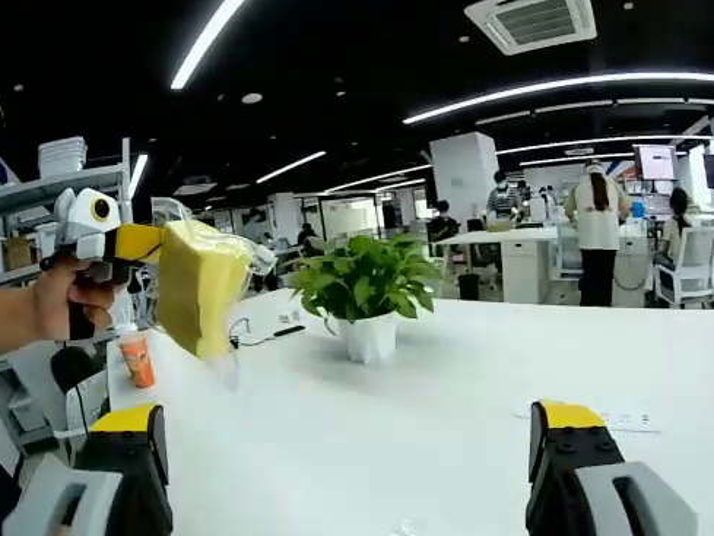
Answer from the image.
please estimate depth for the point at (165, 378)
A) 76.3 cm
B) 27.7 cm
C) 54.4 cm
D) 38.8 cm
A
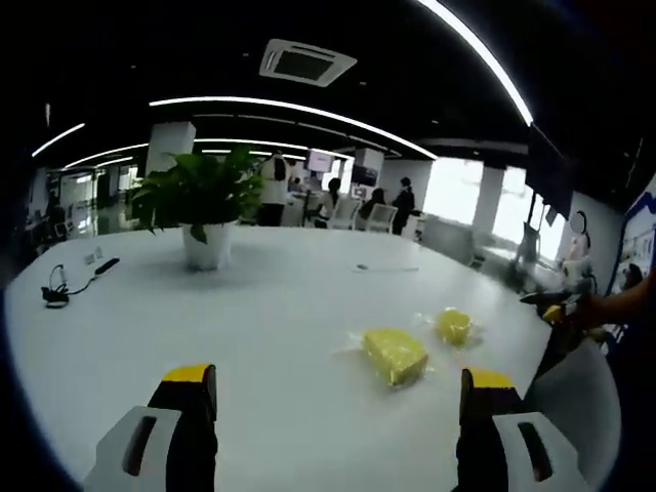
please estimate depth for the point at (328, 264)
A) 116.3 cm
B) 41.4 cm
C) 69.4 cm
C
